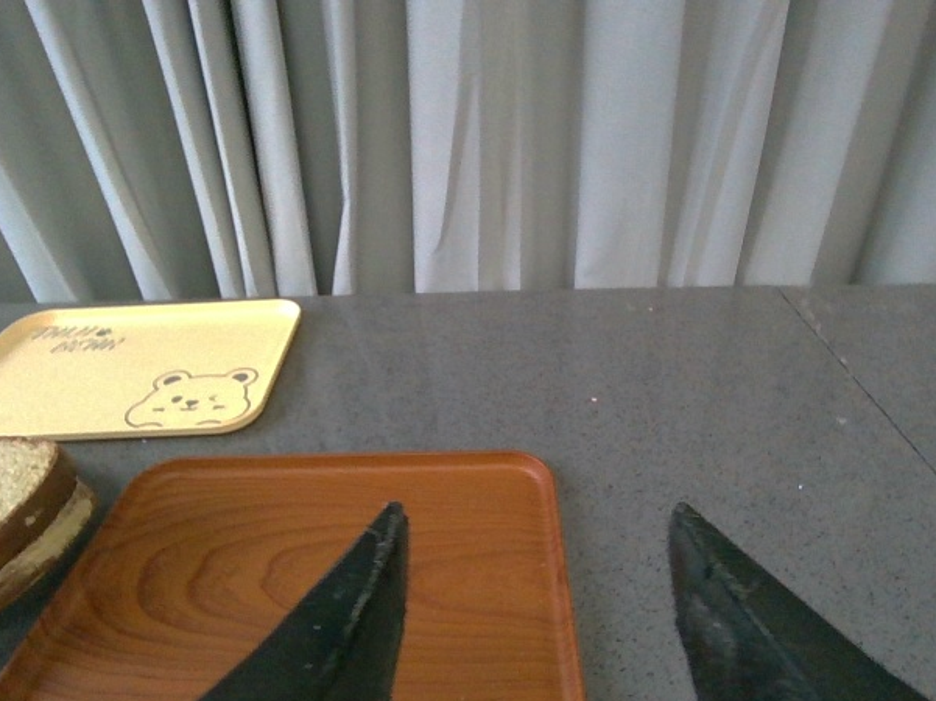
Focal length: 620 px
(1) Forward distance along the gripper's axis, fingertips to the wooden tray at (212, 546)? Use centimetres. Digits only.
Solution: 22.1
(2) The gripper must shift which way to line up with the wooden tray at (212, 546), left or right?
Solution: left
